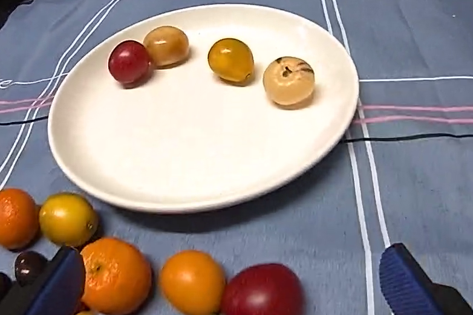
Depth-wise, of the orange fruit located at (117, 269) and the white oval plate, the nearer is the orange fruit.
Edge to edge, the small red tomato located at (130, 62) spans 3.9 centimetres.
